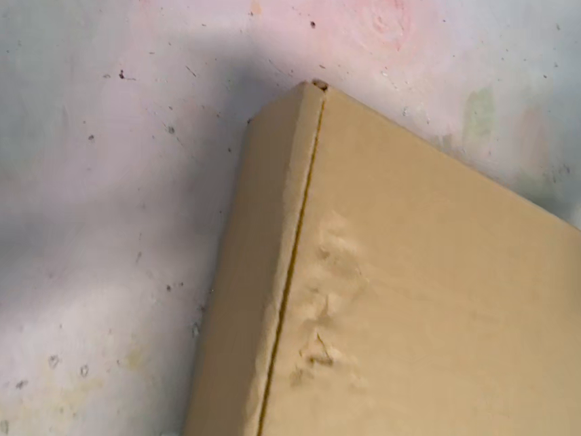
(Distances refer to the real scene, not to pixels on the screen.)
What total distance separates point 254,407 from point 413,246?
0.290 feet

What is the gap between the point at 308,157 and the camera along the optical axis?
0.542 ft

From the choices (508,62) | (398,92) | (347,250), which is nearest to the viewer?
(347,250)

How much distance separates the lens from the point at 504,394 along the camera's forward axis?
213 mm

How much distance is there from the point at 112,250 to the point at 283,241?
0.230ft

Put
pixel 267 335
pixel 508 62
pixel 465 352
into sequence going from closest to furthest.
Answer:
pixel 267 335 → pixel 465 352 → pixel 508 62

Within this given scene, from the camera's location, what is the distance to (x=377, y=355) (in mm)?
175

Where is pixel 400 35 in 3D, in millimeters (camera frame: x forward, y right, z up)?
(275, 67, 101)

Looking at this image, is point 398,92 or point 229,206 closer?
point 229,206

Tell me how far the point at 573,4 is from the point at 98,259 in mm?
426

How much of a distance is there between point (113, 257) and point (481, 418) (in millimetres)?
174

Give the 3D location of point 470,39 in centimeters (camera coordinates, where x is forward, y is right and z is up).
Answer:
(31.0, 12.4, 11.2)

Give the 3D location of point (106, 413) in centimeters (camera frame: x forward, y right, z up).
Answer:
(17.3, -6.9, -6.9)

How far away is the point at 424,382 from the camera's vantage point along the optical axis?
18.6cm

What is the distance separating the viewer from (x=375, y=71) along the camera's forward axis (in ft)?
0.86

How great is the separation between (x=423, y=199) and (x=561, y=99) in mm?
252

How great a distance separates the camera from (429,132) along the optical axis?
28.1 cm

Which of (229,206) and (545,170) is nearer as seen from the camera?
(229,206)

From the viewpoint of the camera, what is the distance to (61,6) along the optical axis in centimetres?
18.0

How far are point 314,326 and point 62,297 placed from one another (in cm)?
9.3

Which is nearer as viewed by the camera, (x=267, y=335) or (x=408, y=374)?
(x=267, y=335)

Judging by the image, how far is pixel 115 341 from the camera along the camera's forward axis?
0.18 m

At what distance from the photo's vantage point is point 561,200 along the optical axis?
1.161 ft
